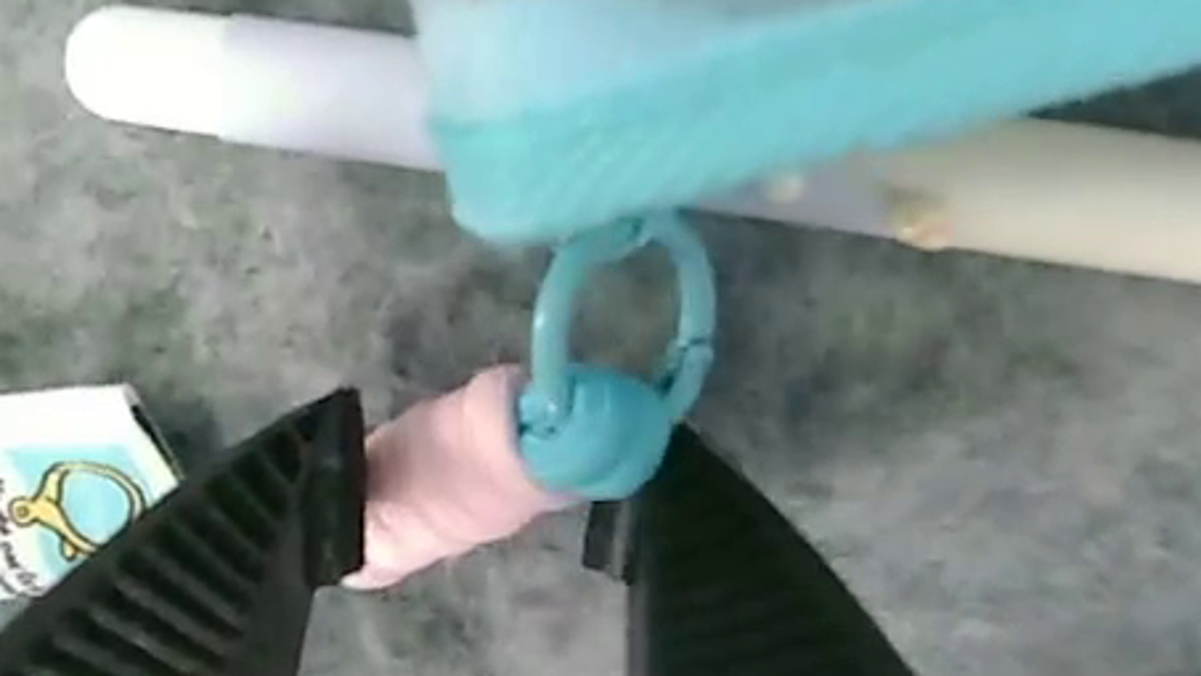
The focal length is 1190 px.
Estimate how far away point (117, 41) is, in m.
0.127
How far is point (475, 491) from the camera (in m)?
0.119
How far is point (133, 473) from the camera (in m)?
0.144
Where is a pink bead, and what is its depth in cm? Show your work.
Location: (454, 491)
Opposite edges: (406, 412), (464, 551)
Apparent size = sqrt((464 - 406)^2 + (551 - 412)^2) = 151 px
Physical size: about 1.6 cm
Depth = focal length * physical size / apparent size = 1190 * 1.6 / 151 = 12.6 cm
